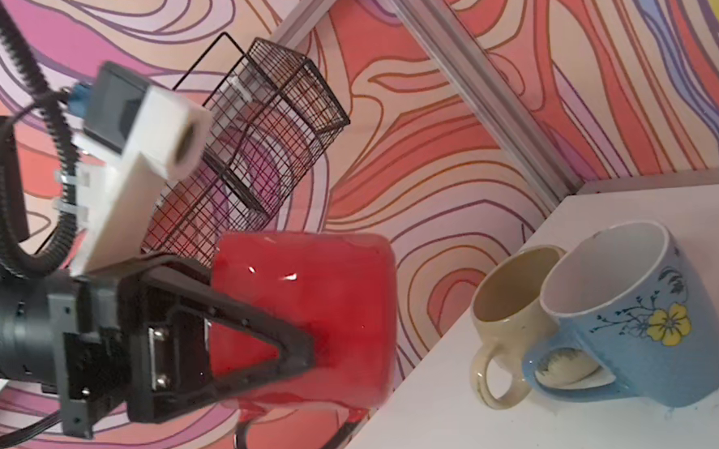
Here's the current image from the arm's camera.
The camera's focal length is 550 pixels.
Let me know the depth of the surface at x=443, y=306. Answer in a sentence. The surface at x=443, y=306 is at a depth of 76.8 centimeters.
Tell me which of the surface at x=710, y=163 and the surface at x=142, y=362 sits nearer to the lens. Answer in a sentence. Comparing how far the surface at x=710, y=163 and the surface at x=142, y=362 are from the camera, the nearer is the surface at x=142, y=362.
How far away does the surface at x=663, y=166 sit from the point where this was shot? Answer in a sentence. The camera sees the surface at x=663, y=166 at a depth of 67.2 centimeters.
What's the depth of the surface at x=235, y=331 in this frame? Answer in a sentence. From the lens, the surface at x=235, y=331 is about 23.9 centimeters away.
How far off is the surface at x=681, y=422 from whoever took this picture? Answer in a sentence. By my estimate, the surface at x=681, y=422 is 39.7 centimeters from the camera.
The surface at x=674, y=25 — depth? Answer in a sentence. The distance between the lens and the surface at x=674, y=25 is 55.9 centimeters.
Please give distance of the surface at x=681, y=422 from the surface at x=443, y=306. Answer in a sentence. Going straight from the surface at x=681, y=422 to the surface at x=443, y=306 covers 38.6 centimeters.
